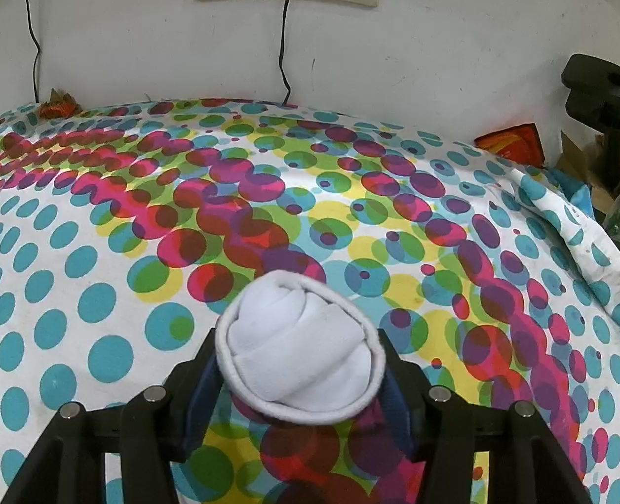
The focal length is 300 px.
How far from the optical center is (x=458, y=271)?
0.165 metres

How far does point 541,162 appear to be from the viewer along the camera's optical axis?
0.268 meters

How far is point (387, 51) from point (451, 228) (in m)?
0.174

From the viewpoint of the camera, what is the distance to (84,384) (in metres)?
0.100

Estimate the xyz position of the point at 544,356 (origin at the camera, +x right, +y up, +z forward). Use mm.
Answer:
(137, -60, 130)

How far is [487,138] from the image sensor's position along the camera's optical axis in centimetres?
27.1

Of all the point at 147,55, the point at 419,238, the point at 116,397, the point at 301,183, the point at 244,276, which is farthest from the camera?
the point at 147,55

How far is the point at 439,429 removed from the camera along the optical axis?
0.060 m

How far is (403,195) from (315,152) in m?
0.076

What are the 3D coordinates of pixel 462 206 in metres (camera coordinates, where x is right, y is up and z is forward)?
(0.115, 0.034, 0.205)

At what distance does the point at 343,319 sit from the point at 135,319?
101mm

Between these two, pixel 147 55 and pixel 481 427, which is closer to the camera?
pixel 481 427

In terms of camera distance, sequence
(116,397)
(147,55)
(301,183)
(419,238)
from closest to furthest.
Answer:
1. (116,397)
2. (419,238)
3. (301,183)
4. (147,55)

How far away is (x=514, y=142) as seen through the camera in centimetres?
25.6

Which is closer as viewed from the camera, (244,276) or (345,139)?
(244,276)

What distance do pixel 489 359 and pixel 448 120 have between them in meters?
0.242

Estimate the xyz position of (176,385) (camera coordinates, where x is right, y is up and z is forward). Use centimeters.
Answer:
(-3.7, -3.8, 7.4)

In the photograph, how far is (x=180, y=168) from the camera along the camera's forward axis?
7.99 inches

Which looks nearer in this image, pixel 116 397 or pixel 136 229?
pixel 116 397

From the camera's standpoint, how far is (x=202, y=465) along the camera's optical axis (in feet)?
0.295

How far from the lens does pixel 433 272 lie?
0.162 m

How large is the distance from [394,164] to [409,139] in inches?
2.24

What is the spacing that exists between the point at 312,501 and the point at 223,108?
309 millimetres
